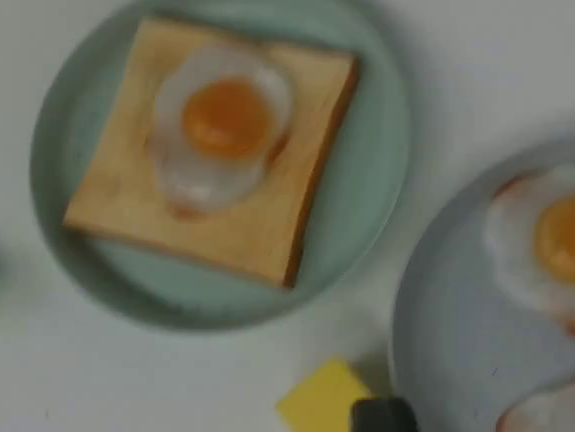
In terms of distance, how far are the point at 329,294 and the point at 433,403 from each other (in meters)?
0.068

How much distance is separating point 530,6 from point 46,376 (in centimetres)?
29.1

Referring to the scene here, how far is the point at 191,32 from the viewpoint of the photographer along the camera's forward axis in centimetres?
44.9

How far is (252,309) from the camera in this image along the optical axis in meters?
0.418

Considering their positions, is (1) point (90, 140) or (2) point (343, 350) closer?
(2) point (343, 350)

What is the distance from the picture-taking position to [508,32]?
0.434 m

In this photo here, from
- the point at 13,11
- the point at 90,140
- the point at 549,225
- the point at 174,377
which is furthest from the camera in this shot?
the point at 13,11

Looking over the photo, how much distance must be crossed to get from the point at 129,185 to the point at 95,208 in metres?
0.020

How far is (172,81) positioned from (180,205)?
0.062 meters

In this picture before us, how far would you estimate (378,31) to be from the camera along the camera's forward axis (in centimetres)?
45.0

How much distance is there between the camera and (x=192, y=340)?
0.425m

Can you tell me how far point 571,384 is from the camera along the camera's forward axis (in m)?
0.374

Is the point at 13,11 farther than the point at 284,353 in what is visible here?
Yes

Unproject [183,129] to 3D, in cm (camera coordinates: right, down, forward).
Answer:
(-4.8, -4.0, 42.0)

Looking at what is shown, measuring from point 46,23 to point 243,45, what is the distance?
4.98 inches

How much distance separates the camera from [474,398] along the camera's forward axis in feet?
1.265

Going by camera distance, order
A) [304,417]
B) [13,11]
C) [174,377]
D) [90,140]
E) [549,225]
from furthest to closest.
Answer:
1. [13,11]
2. [90,140]
3. [174,377]
4. [549,225]
5. [304,417]

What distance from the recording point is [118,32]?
0.465 meters

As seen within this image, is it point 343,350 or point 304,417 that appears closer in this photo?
point 304,417

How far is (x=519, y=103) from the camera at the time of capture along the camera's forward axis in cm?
42.2

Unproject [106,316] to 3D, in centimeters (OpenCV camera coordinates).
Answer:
(-8.9, 4.9, 43.9)

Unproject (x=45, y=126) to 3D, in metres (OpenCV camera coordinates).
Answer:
(-0.122, -0.045, 0.453)

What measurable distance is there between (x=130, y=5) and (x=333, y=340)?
19.8 cm
